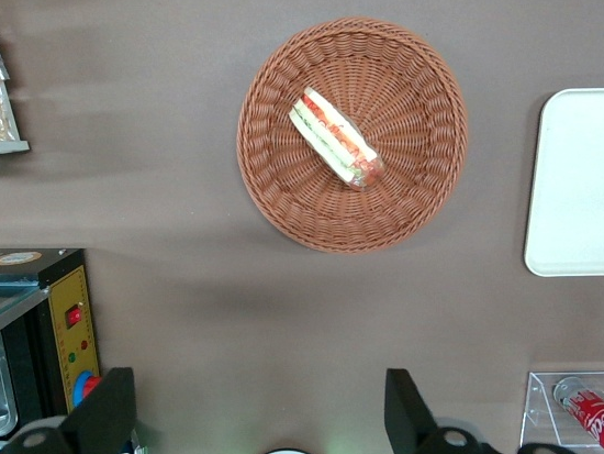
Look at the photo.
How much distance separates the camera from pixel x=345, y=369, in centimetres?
68.2
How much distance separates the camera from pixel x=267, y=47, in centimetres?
57.2
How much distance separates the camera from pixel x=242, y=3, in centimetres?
55.9
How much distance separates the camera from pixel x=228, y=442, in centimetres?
71.4
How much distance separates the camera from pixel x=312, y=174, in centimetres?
59.8
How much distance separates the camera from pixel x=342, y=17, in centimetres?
56.3
